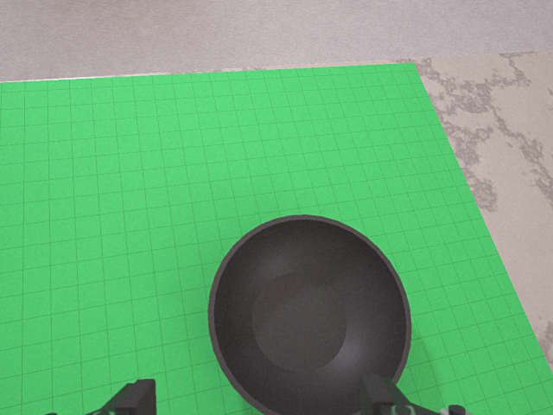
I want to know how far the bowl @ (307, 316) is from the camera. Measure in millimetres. 237 mm
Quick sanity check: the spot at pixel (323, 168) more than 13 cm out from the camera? yes
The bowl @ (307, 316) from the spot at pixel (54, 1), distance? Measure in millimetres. 1248 mm
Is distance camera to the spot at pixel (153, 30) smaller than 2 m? yes
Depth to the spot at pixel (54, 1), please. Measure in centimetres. 111.5 cm
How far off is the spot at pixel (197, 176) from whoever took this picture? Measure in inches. 10.5 in
